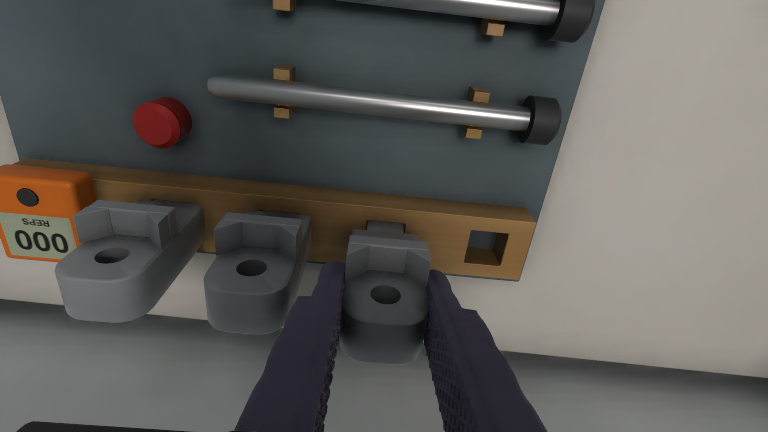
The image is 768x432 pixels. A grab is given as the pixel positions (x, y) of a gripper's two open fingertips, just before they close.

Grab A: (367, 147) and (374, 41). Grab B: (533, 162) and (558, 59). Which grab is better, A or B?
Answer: A

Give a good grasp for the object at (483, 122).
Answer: [[381, 130], [387, 64]]

